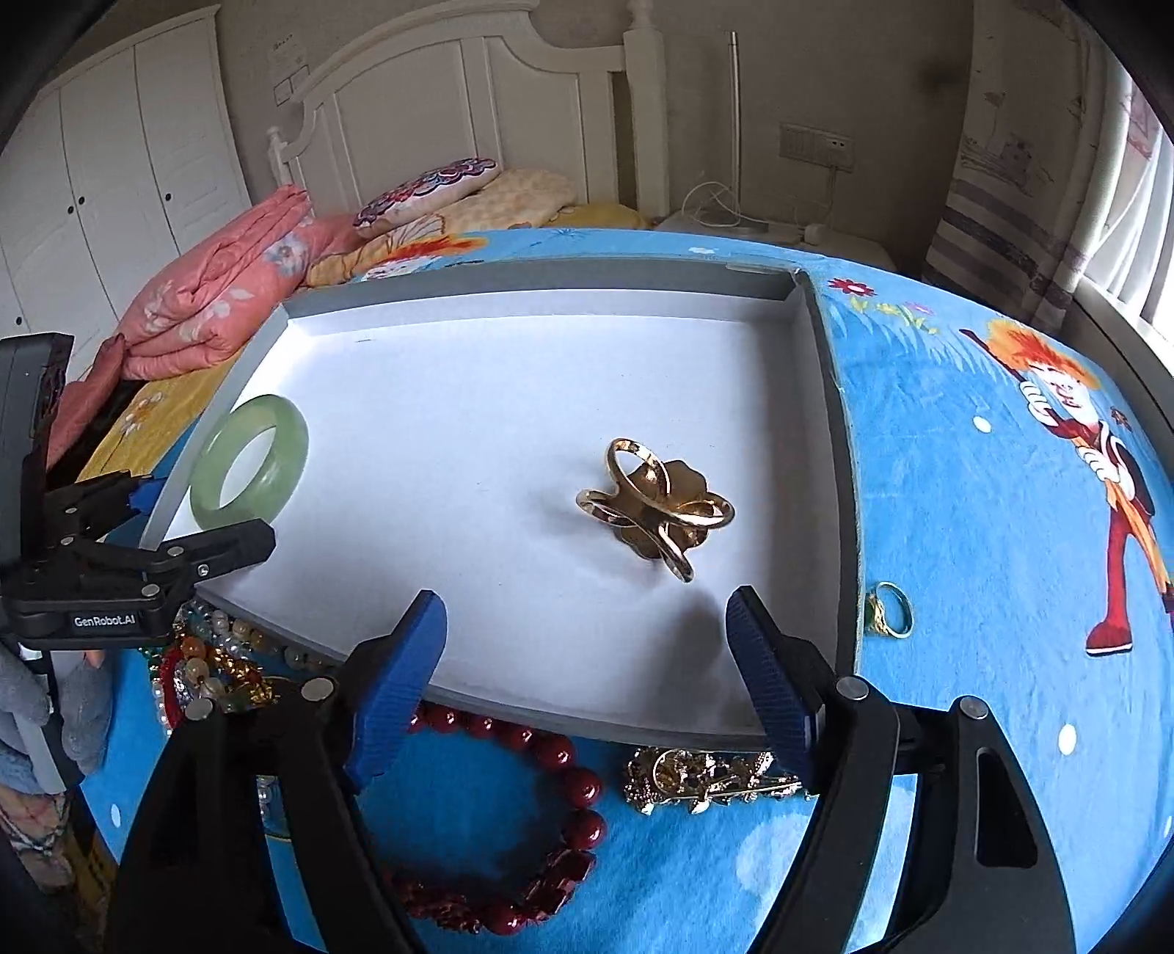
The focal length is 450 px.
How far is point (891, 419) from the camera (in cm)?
18.5
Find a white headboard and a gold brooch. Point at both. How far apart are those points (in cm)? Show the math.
White headboard: pixel (503, 104), depth ≈ 83.3 cm
Gold brooch: pixel (662, 508), depth ≈ 12.9 cm
Difference in the image plane ≈ 100.7 cm
Depth difference = 83.3 - 12.9 = 70.4 cm
Straight-line distance = sqrt(difference in the image plane^2 + depth difference^2) = sqrt(100.7^2 + 70.4^2) = 122.9 cm
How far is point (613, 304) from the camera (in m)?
0.20
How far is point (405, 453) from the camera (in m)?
0.17
